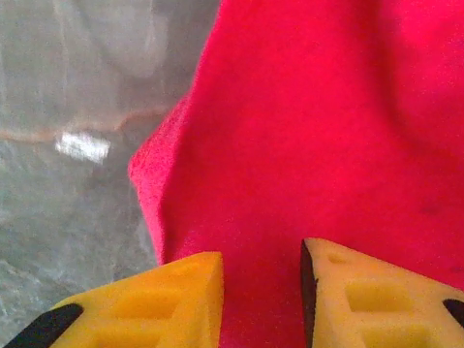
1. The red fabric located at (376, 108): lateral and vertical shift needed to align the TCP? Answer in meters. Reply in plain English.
For the TCP to aim directly at the red fabric located at (376, 108), the required in-plane correction is 0.034 m right and 0.026 m up.
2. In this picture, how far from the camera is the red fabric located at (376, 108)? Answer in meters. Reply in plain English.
Seen from the camera, the red fabric located at (376, 108) lies at a depth of 0.114 m.
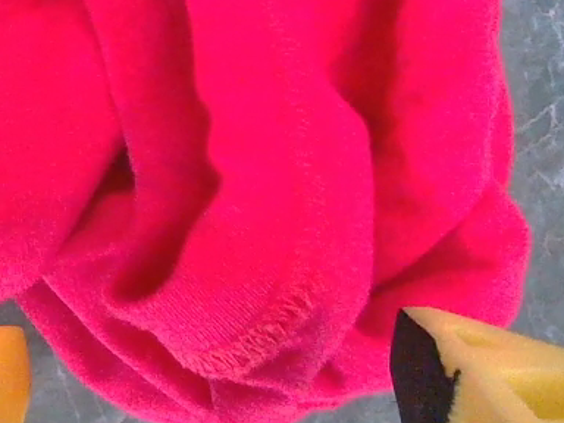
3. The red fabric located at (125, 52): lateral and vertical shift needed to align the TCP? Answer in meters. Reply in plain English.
For the TCP to aim directly at the red fabric located at (125, 52), the required in-plane correction is 0.017 m left and 0.034 m up.
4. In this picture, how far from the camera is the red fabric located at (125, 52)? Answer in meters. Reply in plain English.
Seen from the camera, the red fabric located at (125, 52) lies at a depth of 0.117 m.
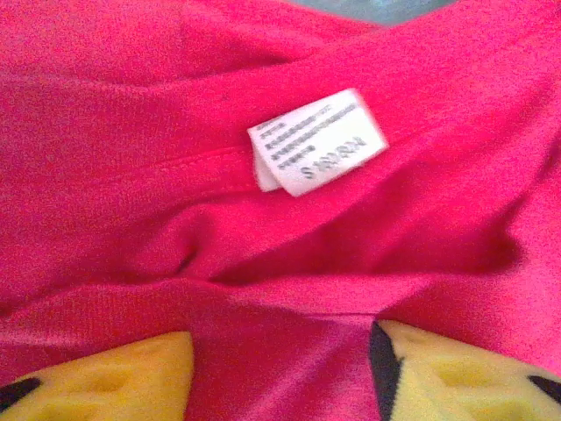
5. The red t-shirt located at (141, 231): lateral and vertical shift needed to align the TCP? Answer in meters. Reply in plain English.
For the TCP to aim directly at the red t-shirt located at (141, 231), the required in-plane correction is 0.038 m left and 0.027 m up.
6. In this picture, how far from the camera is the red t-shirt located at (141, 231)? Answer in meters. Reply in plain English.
Seen from the camera, the red t-shirt located at (141, 231) lies at a depth of 0.093 m.
